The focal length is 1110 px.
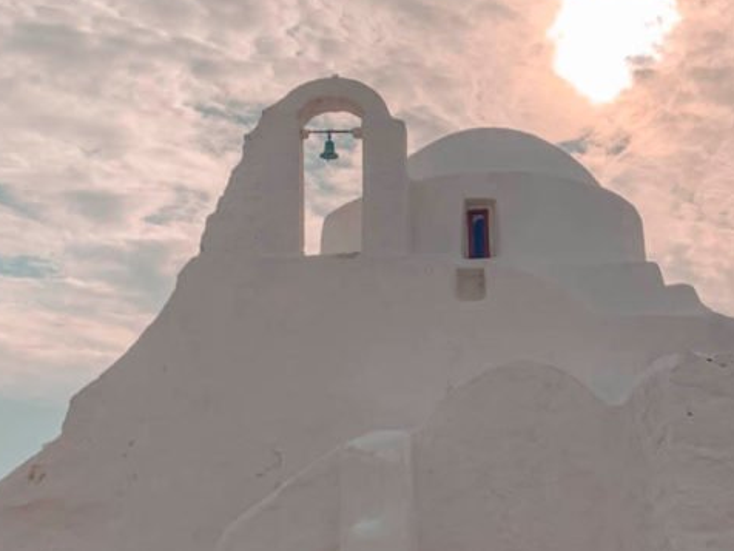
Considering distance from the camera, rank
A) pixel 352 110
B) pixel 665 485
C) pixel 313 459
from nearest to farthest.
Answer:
pixel 665 485 < pixel 313 459 < pixel 352 110

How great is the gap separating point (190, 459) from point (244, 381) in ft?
2.94

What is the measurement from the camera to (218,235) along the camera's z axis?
12.1m

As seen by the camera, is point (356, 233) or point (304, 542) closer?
point (304, 542)

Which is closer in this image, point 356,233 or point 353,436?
point 353,436

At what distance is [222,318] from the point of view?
11.4 meters

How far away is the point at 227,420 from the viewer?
1093cm

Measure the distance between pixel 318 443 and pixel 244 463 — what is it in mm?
730

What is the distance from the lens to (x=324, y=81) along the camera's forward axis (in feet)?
40.9

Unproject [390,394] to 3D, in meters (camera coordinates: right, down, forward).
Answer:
(0.23, 1.15, 10.79)

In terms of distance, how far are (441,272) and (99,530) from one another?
4.13m

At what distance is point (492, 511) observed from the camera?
8107mm

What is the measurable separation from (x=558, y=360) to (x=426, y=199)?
116 inches

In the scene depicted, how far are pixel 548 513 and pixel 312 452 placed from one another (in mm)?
3194

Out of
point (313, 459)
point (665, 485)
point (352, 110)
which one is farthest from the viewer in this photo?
point (352, 110)

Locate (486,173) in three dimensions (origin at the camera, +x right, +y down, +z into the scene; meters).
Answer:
(1.44, -1.22, 13.41)

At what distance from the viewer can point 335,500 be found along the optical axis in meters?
7.80

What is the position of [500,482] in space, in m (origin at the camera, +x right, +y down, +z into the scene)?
(0.99, 1.53, 8.15)

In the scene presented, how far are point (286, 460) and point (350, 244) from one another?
414 centimetres

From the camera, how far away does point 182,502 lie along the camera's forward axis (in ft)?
35.1

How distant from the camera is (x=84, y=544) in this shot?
10.8 m

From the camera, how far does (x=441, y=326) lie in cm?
1115

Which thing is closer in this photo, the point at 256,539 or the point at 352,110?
the point at 256,539
